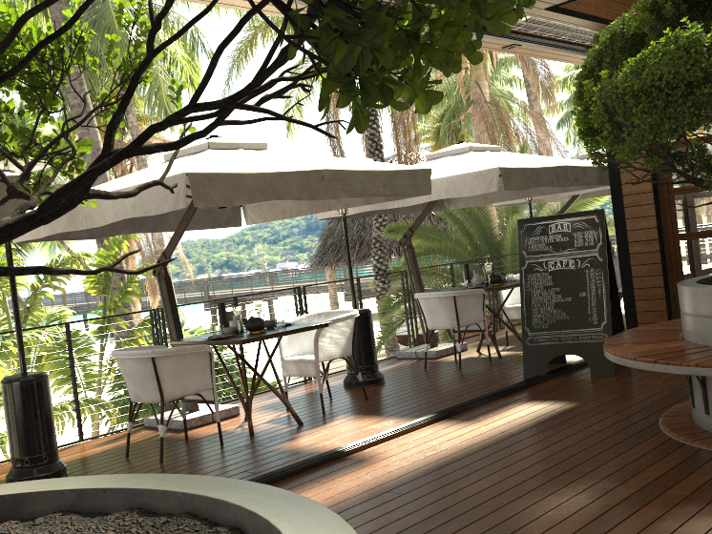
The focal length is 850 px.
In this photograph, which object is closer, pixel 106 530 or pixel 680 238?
pixel 106 530

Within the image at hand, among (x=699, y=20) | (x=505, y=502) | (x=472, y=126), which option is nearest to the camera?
(x=505, y=502)

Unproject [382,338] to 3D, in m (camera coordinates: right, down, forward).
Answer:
(0.49, 1.35, 15.85)

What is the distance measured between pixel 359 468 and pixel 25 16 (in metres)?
4.08

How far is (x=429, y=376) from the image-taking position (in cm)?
817

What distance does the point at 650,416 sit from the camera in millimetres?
5477

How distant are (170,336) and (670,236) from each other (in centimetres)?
490

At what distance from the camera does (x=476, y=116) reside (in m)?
19.4

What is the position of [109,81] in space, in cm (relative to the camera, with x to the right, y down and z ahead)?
(-816, -614, 2786)

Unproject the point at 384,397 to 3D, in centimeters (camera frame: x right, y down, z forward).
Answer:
(24, 113, 732)

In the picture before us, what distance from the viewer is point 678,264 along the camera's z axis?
835cm

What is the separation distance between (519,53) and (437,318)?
2.69m

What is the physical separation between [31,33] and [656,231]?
23.6 ft

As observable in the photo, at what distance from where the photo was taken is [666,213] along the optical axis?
8.37 metres

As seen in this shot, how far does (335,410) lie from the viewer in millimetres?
6964

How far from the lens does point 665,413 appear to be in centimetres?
542

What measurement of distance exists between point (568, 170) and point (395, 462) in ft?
14.3

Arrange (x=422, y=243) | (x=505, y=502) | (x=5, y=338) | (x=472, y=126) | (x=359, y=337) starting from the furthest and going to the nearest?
(x=472, y=126)
(x=422, y=243)
(x=5, y=338)
(x=359, y=337)
(x=505, y=502)

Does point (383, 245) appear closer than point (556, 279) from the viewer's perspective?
No

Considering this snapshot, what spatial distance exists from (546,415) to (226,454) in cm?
222

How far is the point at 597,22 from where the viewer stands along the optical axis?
23.7 ft

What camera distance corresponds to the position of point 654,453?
461 cm

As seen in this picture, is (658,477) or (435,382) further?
(435,382)
